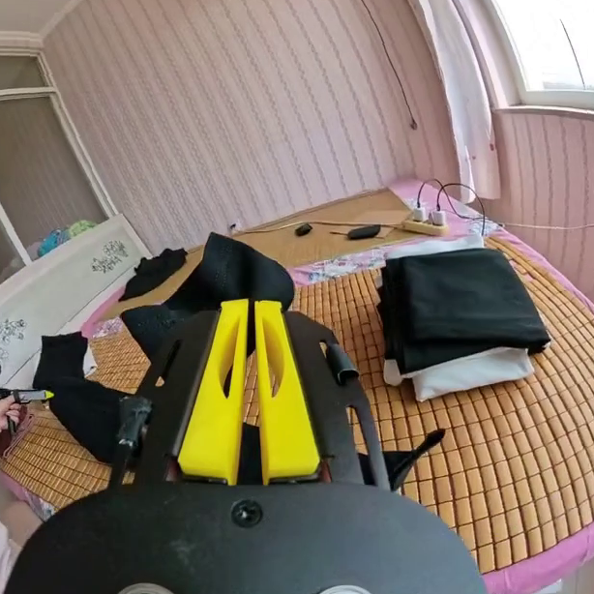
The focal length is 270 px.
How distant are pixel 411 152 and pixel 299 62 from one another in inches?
36.83

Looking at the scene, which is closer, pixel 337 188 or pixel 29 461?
pixel 29 461

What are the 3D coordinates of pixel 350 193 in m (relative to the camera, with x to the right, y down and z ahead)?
(0.390, -0.718, 1.835)

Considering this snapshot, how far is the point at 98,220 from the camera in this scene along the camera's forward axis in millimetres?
1774

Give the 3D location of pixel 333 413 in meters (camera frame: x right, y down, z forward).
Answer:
(0.011, 0.032, 0.072)

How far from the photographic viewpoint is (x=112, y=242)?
5.741ft

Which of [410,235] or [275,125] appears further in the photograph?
[275,125]

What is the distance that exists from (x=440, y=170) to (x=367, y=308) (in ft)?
4.948

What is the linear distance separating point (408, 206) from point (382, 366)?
1.038 metres

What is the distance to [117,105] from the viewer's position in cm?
142.5

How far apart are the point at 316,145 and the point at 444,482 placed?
184.8 cm

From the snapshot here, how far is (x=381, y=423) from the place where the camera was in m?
0.455

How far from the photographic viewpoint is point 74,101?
1.336 meters

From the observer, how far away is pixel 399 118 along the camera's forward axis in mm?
1549

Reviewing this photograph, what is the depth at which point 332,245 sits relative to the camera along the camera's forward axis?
121.1 cm

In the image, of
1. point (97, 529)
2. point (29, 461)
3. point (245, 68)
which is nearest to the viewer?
point (97, 529)

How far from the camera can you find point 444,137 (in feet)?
5.091

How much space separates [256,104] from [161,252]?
140.5cm

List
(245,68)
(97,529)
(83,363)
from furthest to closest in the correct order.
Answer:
(245,68), (83,363), (97,529)

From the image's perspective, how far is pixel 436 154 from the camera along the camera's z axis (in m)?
1.612

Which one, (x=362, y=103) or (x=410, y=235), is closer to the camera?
(x=410, y=235)

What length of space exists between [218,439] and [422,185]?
6.157ft

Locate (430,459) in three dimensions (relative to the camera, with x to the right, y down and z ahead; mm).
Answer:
(225, 255, 374)
